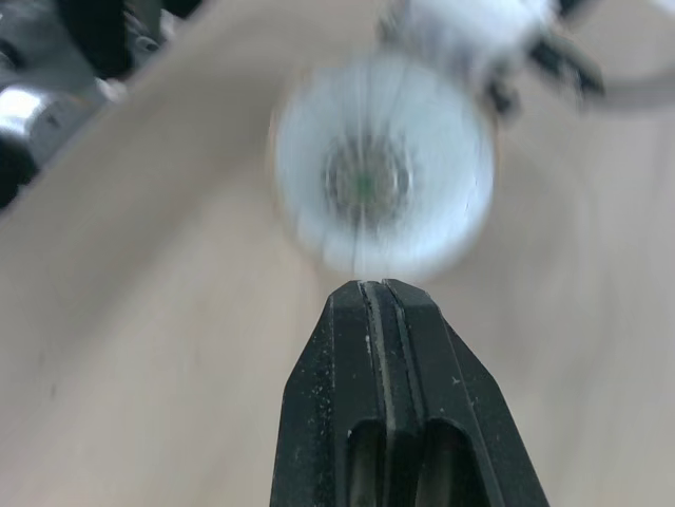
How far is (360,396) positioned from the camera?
0.195 feet

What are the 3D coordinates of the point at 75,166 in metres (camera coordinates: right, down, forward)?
(-0.149, -0.050, 0.231)

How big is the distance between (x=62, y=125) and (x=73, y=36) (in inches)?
29.11

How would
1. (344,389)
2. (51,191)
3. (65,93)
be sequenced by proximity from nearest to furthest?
1. (344,389)
2. (51,191)
3. (65,93)

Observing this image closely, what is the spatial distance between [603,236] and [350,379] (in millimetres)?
317

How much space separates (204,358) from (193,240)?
0.216 feet

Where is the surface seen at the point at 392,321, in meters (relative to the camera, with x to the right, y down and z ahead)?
(0.010, 0.012, 0.073)

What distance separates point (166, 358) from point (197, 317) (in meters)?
0.03

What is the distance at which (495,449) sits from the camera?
2.21 inches

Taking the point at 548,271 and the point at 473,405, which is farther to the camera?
the point at 548,271

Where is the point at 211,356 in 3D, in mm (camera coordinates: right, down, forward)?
(-67, 53, 217)

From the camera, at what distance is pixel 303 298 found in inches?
9.36

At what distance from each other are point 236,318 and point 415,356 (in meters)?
0.17

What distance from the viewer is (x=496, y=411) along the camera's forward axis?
0.200 ft

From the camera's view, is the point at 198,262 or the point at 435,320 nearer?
the point at 435,320

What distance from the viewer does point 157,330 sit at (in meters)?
0.21

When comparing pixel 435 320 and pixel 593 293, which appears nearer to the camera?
pixel 435 320

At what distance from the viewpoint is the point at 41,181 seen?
225mm

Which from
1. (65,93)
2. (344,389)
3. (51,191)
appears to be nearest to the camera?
(344,389)

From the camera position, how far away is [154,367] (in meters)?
0.21

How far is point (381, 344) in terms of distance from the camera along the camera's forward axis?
6.8 centimetres

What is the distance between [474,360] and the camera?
6.8 cm

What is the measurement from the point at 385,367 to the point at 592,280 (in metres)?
0.29
